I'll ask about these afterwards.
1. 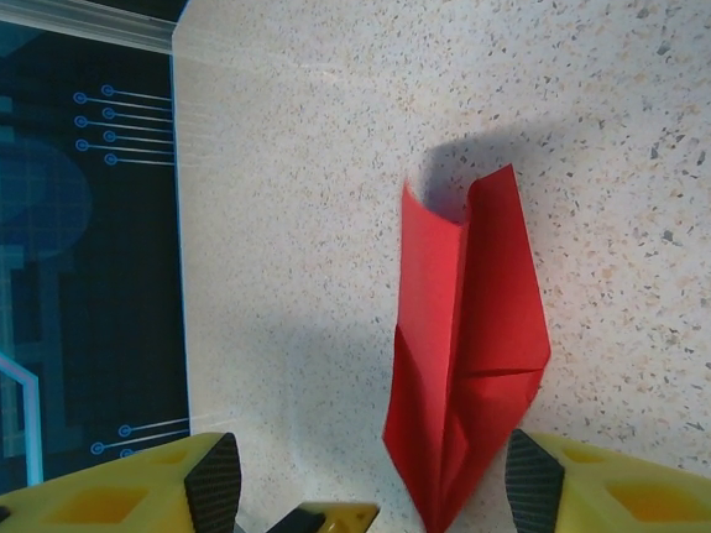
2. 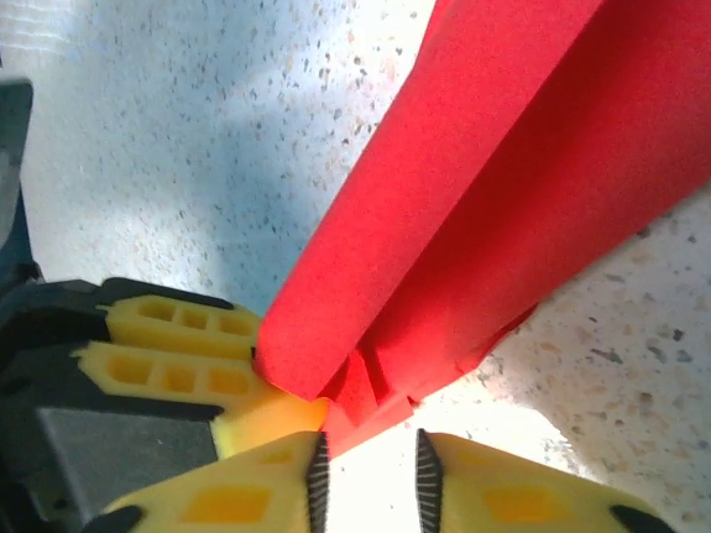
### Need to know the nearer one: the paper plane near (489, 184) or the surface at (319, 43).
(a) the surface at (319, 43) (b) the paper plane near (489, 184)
(b)

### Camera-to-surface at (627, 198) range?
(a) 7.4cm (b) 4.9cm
(a)

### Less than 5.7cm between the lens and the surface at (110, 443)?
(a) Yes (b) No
(b)

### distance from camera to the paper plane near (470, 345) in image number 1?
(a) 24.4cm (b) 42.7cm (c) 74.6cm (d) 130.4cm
(a)

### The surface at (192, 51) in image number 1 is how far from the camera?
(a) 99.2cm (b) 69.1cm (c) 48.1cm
(b)

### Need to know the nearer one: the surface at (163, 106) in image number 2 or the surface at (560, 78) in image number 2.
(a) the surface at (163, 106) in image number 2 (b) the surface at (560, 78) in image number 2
(b)

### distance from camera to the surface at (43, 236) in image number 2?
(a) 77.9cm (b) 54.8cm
(b)

